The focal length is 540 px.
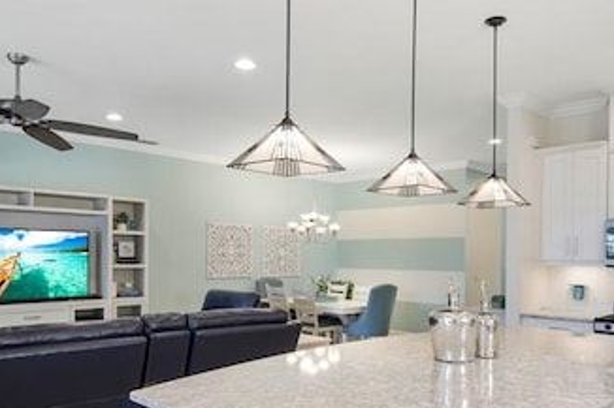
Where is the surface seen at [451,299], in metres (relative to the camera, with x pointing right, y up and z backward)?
(0.67, -0.45, -2.44)

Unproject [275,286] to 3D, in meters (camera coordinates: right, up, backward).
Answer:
(-0.44, -1.22, -7.78)

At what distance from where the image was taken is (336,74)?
4365mm

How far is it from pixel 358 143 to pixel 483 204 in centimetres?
379

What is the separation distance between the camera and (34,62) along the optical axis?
4.26 metres

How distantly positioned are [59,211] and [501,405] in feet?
18.4

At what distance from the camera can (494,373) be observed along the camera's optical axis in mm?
2119

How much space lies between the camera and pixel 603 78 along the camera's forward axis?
4.27 m

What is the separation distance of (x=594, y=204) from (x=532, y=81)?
1.19m

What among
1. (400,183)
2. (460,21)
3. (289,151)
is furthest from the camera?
(460,21)

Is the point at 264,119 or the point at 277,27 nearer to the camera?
the point at 277,27

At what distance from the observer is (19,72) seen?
4433 mm

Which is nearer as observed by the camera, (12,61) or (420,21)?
(420,21)

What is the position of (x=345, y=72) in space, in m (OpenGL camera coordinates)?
(0.31, 1.00, -4.32)

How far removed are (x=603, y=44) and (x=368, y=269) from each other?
19.8 ft

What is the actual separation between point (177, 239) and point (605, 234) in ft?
17.0

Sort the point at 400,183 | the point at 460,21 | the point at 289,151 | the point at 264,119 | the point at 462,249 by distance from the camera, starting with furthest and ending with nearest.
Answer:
1. the point at 462,249
2. the point at 264,119
3. the point at 460,21
4. the point at 400,183
5. the point at 289,151

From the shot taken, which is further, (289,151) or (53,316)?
(53,316)

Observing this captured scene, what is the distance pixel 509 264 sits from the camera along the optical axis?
187 inches

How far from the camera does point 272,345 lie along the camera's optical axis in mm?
4052

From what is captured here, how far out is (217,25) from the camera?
3532mm

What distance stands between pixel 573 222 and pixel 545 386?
3.20 m

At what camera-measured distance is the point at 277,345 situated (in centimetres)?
410
